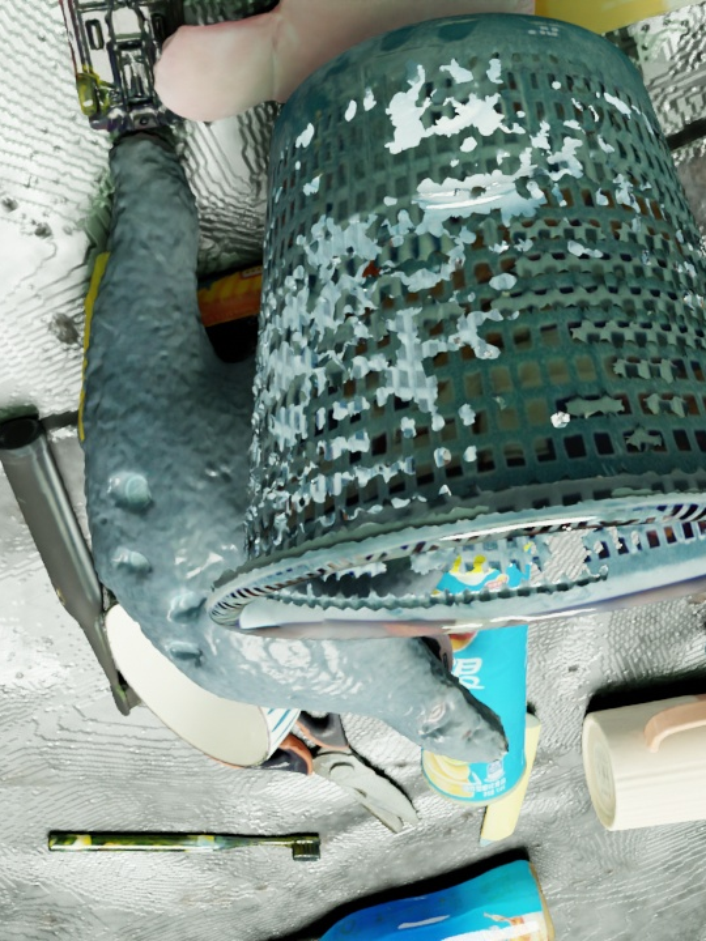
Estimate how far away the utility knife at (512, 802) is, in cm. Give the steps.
Edge pixels: (532, 714), (492, 842)
Actual span across the view ≈ 9.5 cm
Span in the image = √((532 - 492)² + (842 - 714)²) = 134 px
Focal length ≈ 1200 px
Distance from the camera = focal length × actual span / span in the image = 1200 × 9.5 / 134 = 85.1 cm
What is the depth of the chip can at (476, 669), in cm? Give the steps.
Edge pixels: (481, 552), (471, 804)
Actual span across the view ≈ 14.9 cm
Span in the image = √((481 - 471)² + (804 - 552)²) = 252 px
Distance from the camera = focal length × actual span / span in the image = 1200 × 14.9 / 252 = 71.0 cm
